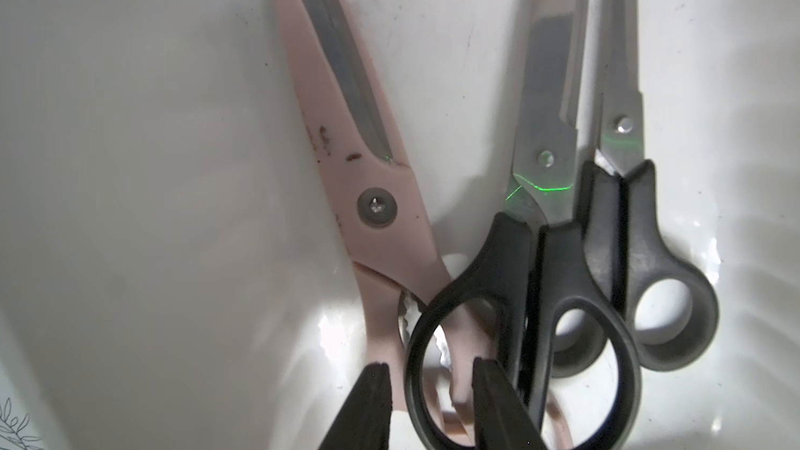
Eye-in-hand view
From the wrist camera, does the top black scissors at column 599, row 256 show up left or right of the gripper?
right
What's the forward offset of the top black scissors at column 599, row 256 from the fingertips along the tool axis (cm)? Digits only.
2.2
